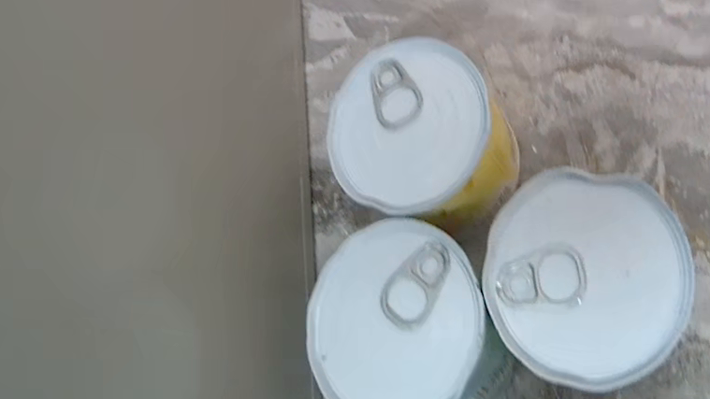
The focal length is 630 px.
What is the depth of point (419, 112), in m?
0.27
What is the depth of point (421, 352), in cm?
23.7
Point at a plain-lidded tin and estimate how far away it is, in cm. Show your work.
Position in the image: (588, 279)
Opposite edges: (484, 267), (692, 295)
Span in pixels = √((692 - 484)² + (295 - 267)²) = 210 px
Actual span ≈ 7.4 cm
Distance from the camera = focal length × actual span / span in pixels = 630 × 7.4 / 210 = 22.2 cm
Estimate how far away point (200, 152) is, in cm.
25.3
